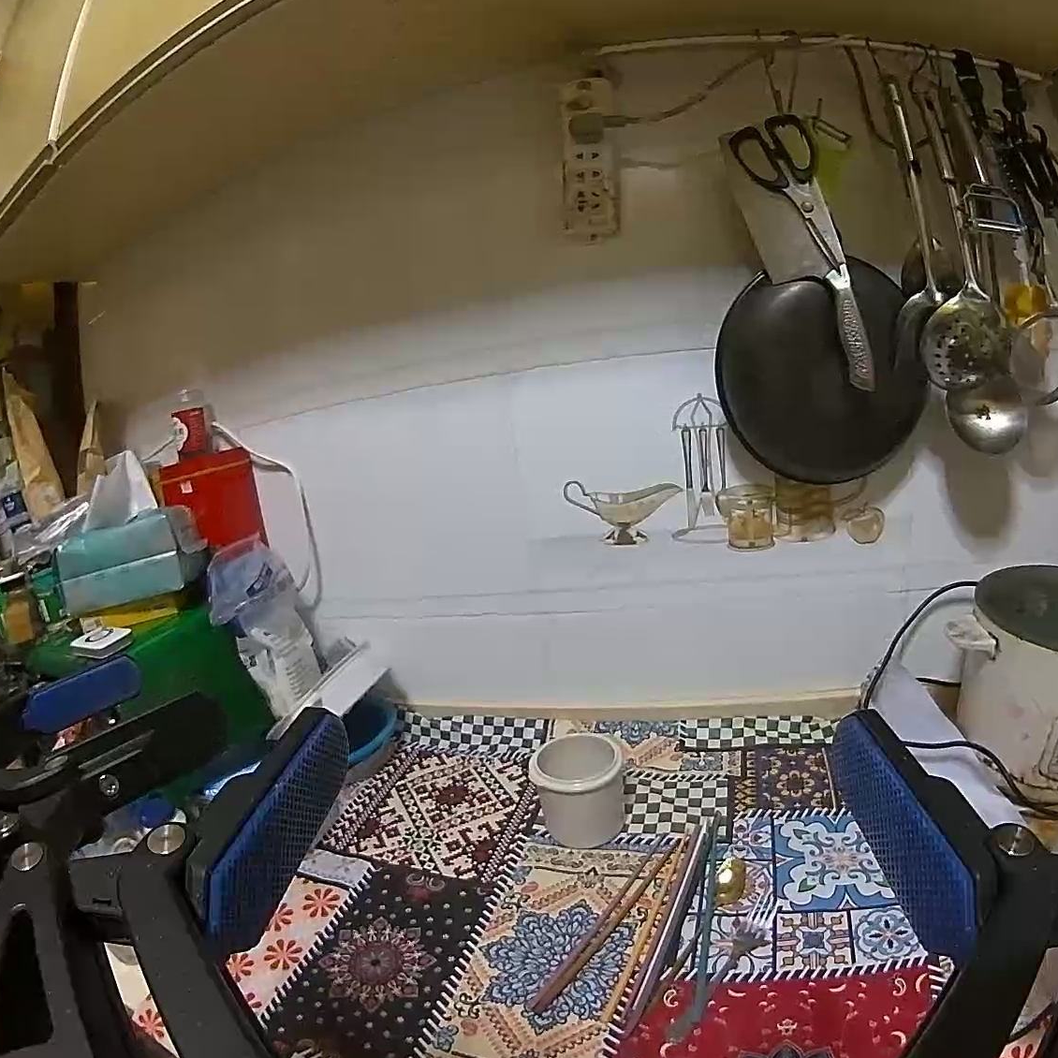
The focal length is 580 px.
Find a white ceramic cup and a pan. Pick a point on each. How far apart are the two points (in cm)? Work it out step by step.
White ceramic cup: at (579, 789), depth ≈ 49.9 cm
Pan: at (817, 375), depth ≈ 50.1 cm
Offset in the image plane ≈ 44.7 cm
Depth offset = 50.1 - 49.9 = 0.2 cm
Total distance = sqrt(offset in the image plane^2 + depth offset^2) = sqrt(44.7^2 + 0.2^2) = 44.7 cm
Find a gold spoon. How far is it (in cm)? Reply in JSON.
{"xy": [728, 878], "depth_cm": 45.8}
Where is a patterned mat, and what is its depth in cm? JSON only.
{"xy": [378, 957], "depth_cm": 39.7}
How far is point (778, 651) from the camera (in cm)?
67.3
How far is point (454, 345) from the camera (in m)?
0.629
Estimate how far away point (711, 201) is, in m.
0.528
